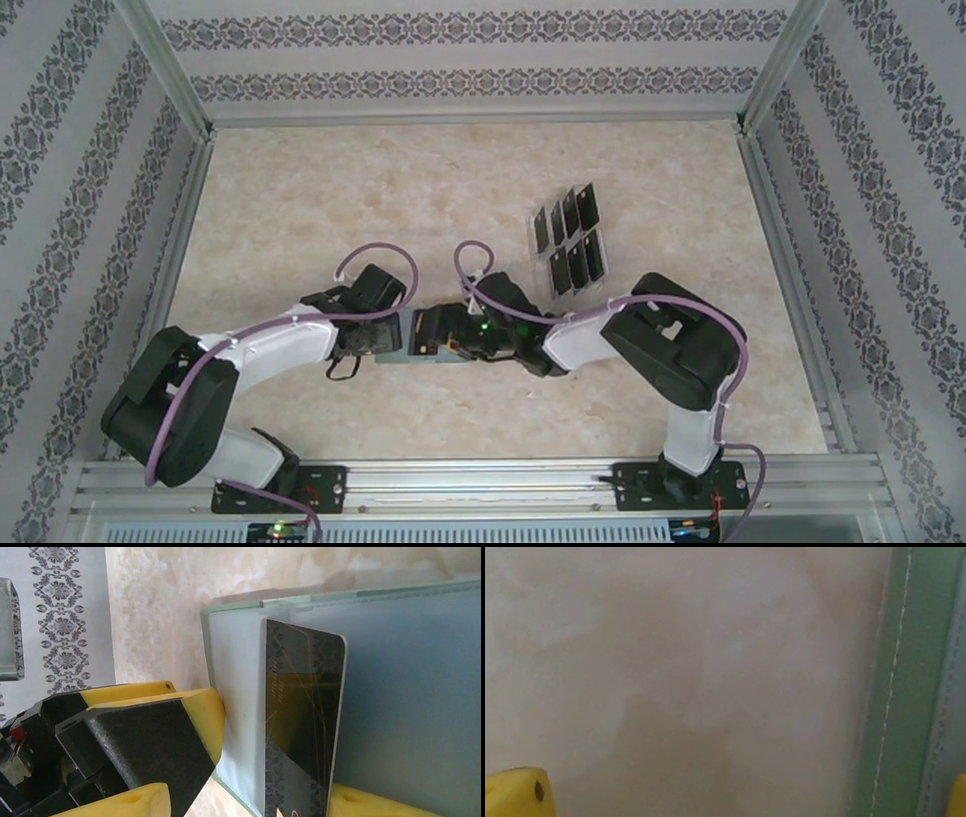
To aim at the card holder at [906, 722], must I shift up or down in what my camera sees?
up
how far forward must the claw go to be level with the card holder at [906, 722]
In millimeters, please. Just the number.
7
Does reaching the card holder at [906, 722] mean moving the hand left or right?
right
